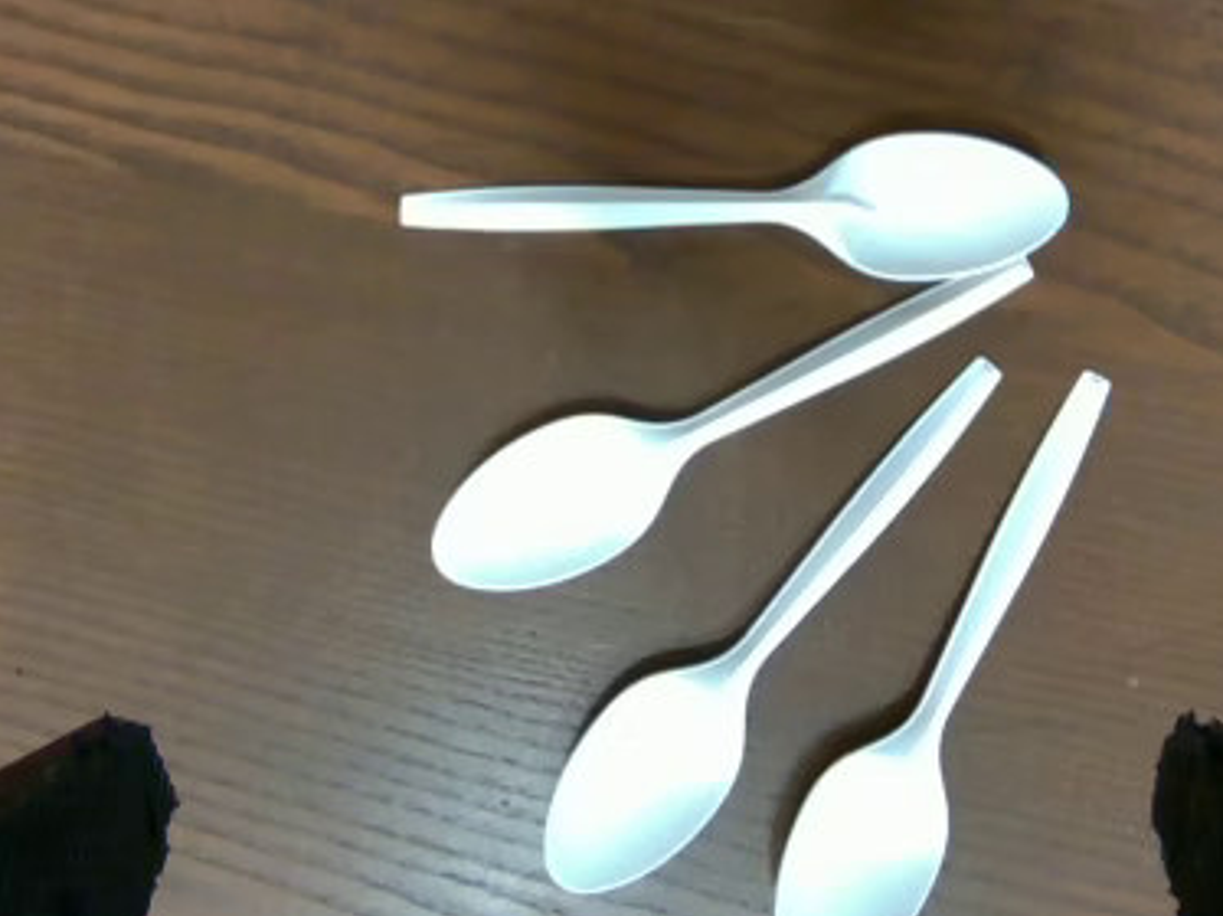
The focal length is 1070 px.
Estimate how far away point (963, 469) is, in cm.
27.5
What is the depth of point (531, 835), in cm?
27.4
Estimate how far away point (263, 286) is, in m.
0.280
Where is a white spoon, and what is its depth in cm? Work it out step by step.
Location: (936, 204)
Edge pixels: (400, 206), (1067, 206)
Size in the image = 1067 − 400 = 667 px
Physical size ≈ 17.1 cm
Depth = focal length × physical size / size in the image = 1070 × 17.1 / 667 = 27.4 cm
